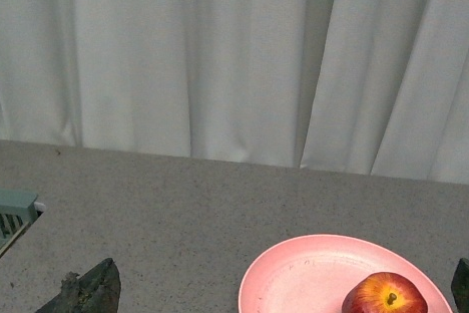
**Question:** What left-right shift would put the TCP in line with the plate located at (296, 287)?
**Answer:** Right: 5 cm

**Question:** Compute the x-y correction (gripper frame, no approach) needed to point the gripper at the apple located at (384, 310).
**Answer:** Right: 12 cm, down: 20 cm

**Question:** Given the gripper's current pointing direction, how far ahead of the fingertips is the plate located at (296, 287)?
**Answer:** 28 cm

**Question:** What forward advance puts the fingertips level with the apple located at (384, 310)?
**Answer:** 19 cm

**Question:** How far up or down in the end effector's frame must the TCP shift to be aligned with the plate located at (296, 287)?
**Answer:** Down: 26 cm

